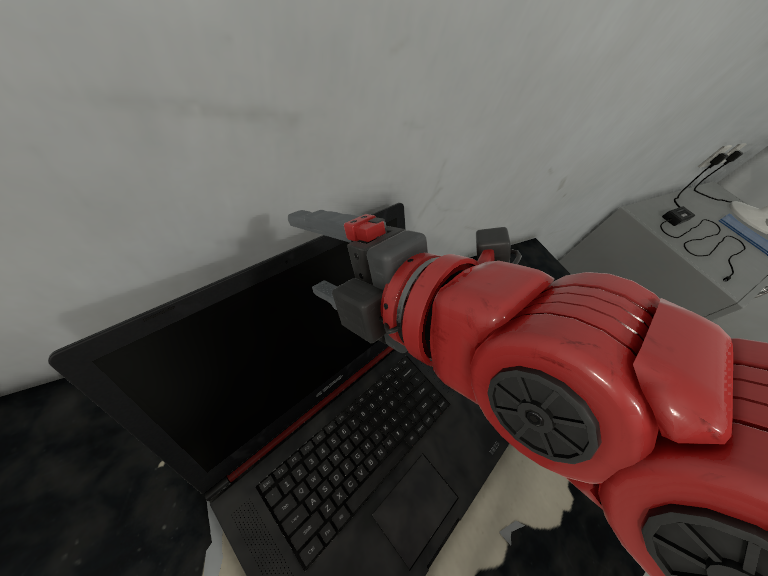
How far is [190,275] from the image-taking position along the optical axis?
0.36 meters

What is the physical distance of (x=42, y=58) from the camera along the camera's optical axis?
170mm

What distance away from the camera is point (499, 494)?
43.6cm

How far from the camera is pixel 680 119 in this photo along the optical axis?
663mm

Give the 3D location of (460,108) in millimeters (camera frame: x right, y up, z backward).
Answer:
(94, 220, -343)

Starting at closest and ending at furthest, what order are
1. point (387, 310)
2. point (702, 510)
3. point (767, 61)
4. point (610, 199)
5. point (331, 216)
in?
point (702, 510)
point (387, 310)
point (331, 216)
point (767, 61)
point (610, 199)

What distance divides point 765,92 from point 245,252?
140.4 cm

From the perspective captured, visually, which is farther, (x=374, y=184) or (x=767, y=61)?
(x=767, y=61)

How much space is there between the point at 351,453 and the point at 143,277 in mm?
354

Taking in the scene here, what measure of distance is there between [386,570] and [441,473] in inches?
5.16

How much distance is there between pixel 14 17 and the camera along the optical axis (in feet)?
0.51

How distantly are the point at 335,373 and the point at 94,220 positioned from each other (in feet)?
1.06

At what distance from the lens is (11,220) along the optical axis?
0.743 ft

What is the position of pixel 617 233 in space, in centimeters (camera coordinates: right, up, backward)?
(85.3, 19.9, -102.1)

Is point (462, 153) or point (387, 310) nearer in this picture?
point (387, 310)

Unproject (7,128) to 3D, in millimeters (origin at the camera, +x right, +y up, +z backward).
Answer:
(-251, 106, -186)

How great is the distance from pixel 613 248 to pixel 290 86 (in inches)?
48.60

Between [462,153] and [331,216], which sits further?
[462,153]

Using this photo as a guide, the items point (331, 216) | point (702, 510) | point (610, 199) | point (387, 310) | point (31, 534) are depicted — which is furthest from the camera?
point (610, 199)

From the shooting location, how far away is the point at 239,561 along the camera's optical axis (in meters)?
0.32

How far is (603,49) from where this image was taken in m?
0.37

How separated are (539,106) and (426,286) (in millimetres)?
419

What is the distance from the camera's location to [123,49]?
18.2 cm
